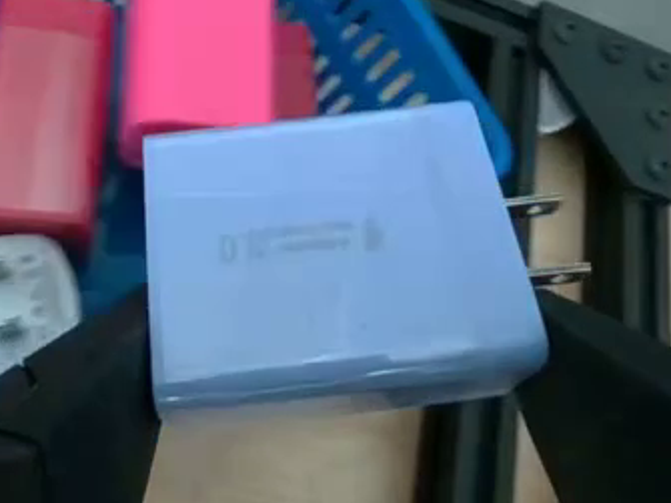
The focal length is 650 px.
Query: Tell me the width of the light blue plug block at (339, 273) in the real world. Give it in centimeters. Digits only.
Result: 5.0
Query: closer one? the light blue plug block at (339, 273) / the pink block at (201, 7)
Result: light blue plug block
